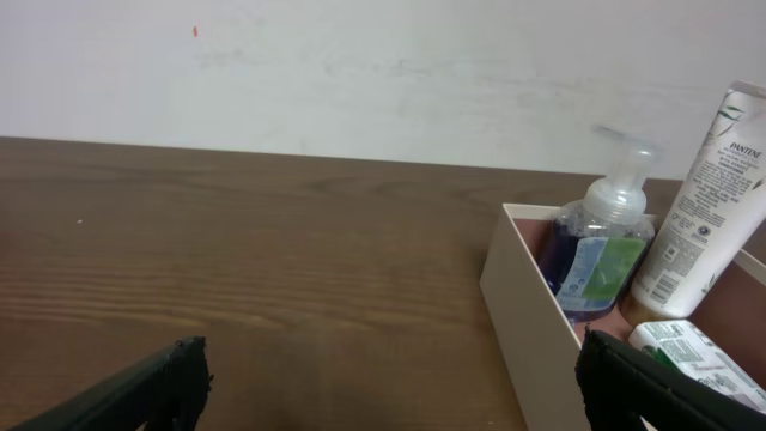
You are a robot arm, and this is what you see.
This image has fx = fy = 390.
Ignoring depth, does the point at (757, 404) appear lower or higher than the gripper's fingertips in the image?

Lower

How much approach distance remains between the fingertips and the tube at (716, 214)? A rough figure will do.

0.18 m

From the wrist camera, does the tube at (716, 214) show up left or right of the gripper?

Right

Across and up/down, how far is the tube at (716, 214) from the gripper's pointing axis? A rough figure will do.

Right 0.24 m and down 0.05 m

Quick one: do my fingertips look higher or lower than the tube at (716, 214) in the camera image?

Lower

